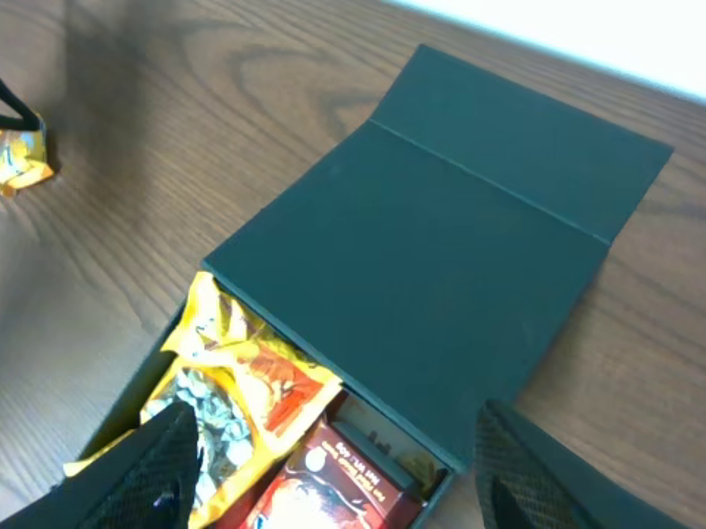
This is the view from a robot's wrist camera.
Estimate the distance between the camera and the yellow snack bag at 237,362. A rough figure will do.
29 cm
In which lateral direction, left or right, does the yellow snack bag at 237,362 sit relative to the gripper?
Left
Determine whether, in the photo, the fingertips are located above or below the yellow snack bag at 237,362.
Below
